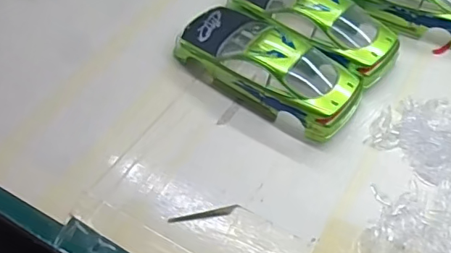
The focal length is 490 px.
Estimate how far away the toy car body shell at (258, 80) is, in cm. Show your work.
Endpoints: (190, 20), (350, 118)
Physical span ≈ 12.4 cm
Span in the image = √((350 − 190)² + (118 − 20)²) = 188 px
Distance from the camera = focal length × physical span / span in the image = 490 × 12.4 / 188 = 32.3 cm
